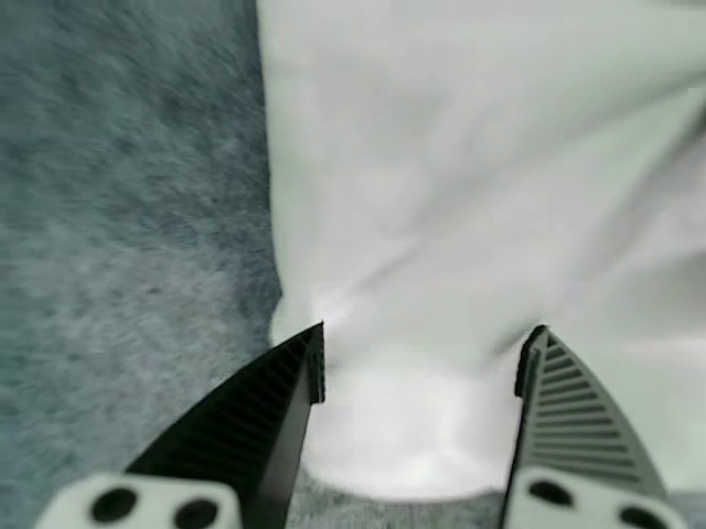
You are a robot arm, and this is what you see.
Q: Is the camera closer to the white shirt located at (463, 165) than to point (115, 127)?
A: Yep.
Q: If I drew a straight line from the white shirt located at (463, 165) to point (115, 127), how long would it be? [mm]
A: 99 mm.
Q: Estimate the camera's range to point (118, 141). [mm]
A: 147 mm.
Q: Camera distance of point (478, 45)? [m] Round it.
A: 0.11 m.
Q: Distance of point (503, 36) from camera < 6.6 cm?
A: Nope.
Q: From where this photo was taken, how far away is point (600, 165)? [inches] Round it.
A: 5 in.
